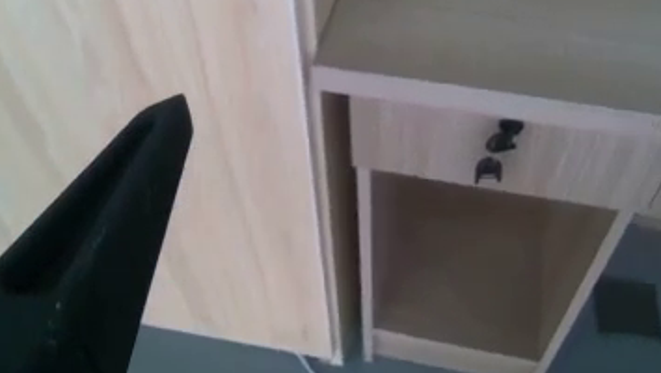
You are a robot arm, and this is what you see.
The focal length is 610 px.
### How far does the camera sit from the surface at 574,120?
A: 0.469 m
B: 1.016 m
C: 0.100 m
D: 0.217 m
A

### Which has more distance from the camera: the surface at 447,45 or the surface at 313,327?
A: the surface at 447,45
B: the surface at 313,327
B

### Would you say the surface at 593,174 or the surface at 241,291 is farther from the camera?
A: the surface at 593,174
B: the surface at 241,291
B

